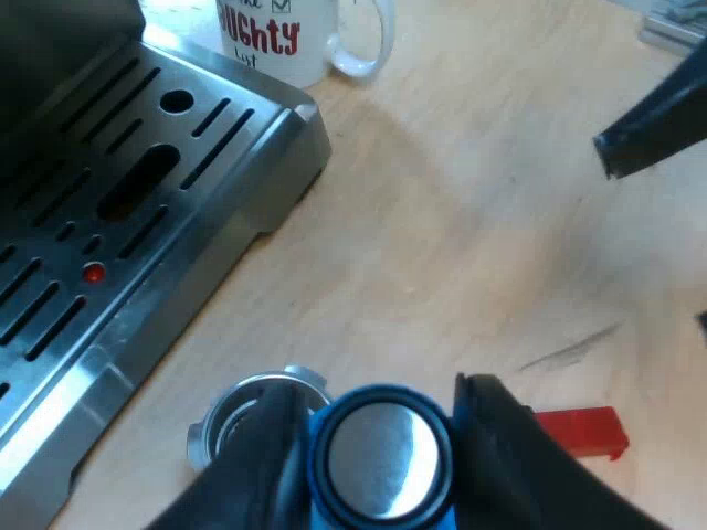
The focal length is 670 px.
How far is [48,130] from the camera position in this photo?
1.180 feet

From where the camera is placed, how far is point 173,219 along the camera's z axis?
0.333 meters

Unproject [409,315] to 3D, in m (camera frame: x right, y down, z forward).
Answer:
(0.026, 0.019, 0.376)

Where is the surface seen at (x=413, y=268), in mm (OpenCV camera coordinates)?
(30, -8, 394)

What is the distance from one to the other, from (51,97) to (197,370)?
0.170m

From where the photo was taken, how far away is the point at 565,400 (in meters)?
0.354

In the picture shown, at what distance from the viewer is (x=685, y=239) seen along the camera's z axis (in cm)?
41.6

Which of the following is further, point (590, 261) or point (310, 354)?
point (590, 261)

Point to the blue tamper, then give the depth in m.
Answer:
[381, 447], 0.106 m

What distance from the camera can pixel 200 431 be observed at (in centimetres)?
26.6

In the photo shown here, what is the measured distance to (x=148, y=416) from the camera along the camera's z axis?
33.6 centimetres

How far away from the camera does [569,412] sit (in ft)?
1.089

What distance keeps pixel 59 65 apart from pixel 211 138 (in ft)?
0.304

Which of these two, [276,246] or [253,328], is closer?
[253,328]

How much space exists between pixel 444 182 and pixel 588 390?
0.514 ft

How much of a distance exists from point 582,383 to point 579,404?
12mm

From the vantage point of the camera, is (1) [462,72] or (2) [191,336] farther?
(1) [462,72]

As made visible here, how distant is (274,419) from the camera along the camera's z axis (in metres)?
0.099
